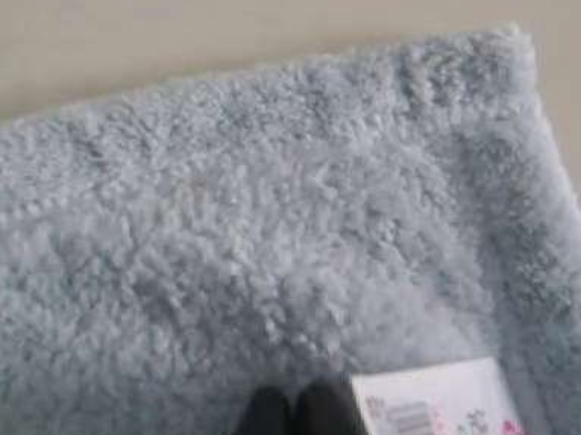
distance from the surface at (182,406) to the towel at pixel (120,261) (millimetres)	26
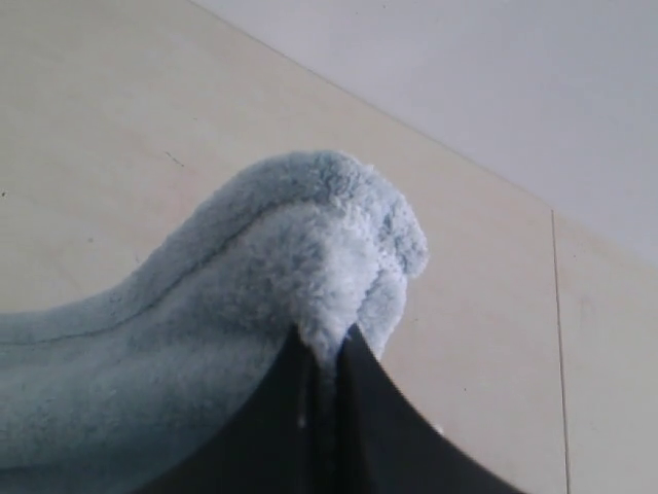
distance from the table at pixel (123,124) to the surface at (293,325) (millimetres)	447
